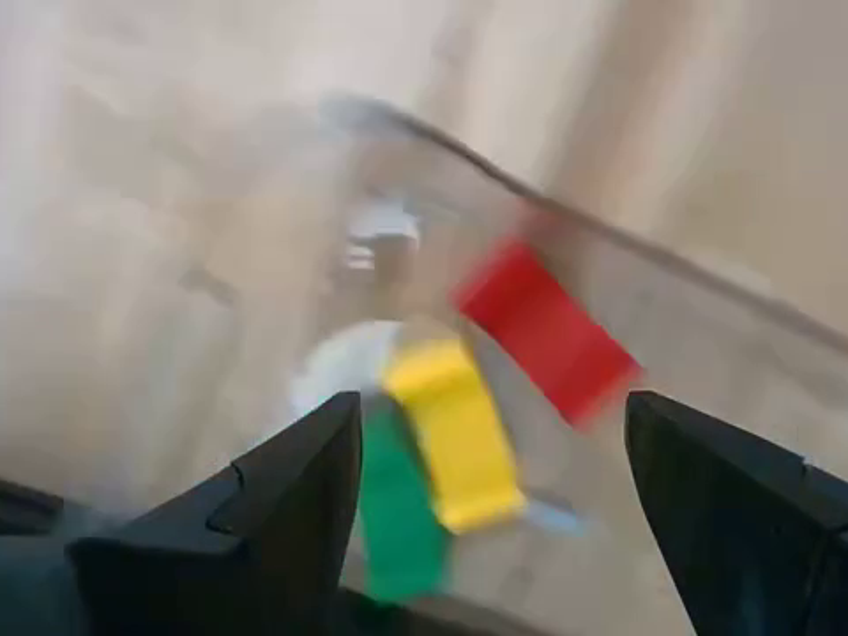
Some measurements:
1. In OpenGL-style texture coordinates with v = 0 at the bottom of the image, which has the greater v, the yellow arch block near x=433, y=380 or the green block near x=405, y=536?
the yellow arch block
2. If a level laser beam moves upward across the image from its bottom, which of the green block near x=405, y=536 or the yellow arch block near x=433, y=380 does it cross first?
the green block
